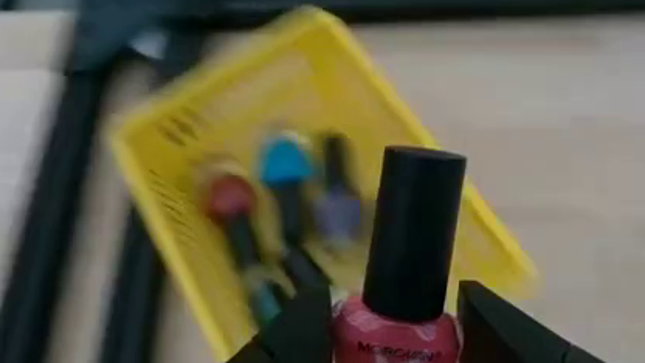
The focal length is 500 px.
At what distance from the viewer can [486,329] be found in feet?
0.264

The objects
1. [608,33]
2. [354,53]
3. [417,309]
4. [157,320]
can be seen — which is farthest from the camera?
[608,33]

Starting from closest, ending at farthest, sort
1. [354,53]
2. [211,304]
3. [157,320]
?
[211,304] < [354,53] < [157,320]

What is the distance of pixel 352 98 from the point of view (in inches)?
9.86

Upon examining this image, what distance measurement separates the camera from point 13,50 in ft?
1.100

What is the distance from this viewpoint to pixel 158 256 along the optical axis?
0.807 ft

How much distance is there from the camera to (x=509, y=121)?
0.258 metres

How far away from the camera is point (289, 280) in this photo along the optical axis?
23.0cm

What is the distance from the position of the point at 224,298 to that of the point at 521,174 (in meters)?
0.154

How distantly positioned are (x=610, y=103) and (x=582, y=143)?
2.9 cm

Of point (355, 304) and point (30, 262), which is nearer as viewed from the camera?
point (355, 304)

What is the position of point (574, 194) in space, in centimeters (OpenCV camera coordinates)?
(12.3, 0.6, 23.7)

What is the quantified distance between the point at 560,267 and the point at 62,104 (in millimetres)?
272

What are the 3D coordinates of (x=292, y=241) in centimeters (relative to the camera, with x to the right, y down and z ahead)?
(-1.4, 2.8, 23.6)

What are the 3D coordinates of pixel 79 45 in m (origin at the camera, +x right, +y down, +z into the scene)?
(-0.136, -0.076, 0.293)

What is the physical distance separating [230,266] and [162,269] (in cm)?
3.7

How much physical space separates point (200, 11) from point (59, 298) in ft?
0.554

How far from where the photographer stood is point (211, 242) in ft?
0.780

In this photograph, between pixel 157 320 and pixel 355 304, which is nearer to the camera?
pixel 355 304

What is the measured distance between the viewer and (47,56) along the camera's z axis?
328mm

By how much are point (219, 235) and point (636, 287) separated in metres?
0.195

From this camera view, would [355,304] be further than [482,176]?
No

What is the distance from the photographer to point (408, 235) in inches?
3.21
